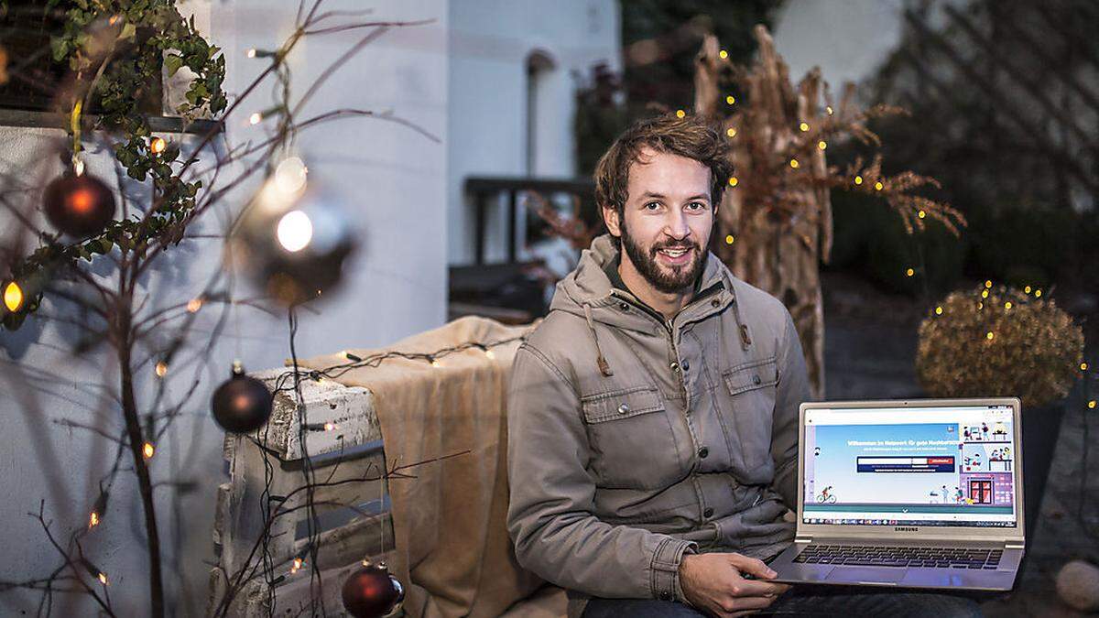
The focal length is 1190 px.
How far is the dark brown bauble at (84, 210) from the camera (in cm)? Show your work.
Opposite edges: (42, 206), (116, 206)
Real span ≈ 10.9 cm
Span in the image = 116 − 42 = 74 px
Depth = focal length × real span / span in the image = 1190 × 10.9 / 74 = 175.3 cm
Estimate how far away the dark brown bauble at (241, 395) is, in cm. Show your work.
Opposite edges: (261, 380), (223, 431)
Real span ≈ 10.3 cm
Span in the image = √((261 − 223)² + (431 − 380)²) = 64 px
Depth = focal length × real span / span in the image = 1190 × 10.3 / 64 = 191.5 cm
